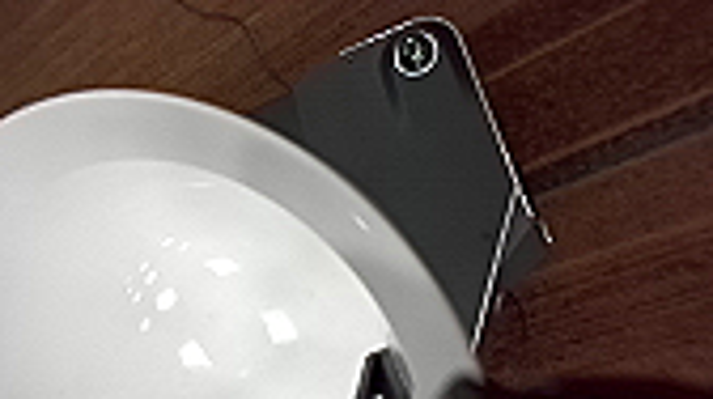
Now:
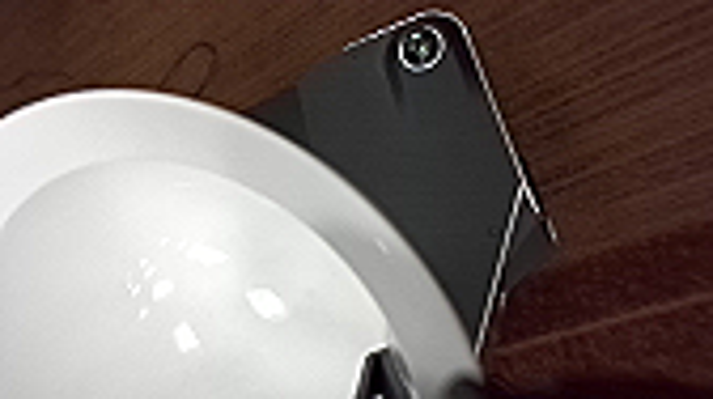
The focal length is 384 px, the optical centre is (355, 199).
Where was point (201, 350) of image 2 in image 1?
[200, 369]
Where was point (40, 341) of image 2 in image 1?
[43, 361]
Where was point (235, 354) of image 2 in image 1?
[232, 374]
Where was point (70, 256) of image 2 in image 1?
[74, 278]
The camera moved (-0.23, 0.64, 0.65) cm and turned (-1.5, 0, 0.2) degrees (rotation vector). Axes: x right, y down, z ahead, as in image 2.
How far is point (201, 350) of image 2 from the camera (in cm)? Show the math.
In image 1: (200, 369)
Lens distortion: small
Without the rotation = (200, 369) rotated by (1.5, 0, -0.2) degrees = (202, 358)
Parallax in y = 358 - 350 = 8 px, too small to triangulate
Estimated depth: about 16.3 cm
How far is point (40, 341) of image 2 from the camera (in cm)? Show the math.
In image 1: (43, 361)
Lens distortion: small
Without the rotation = (43, 361) rotated by (1.5, 0, -0.2) degrees = (47, 350)
Parallax in y = 350 - 341 = 9 px, too small to triangulate
Estimated depth: about 15.7 cm
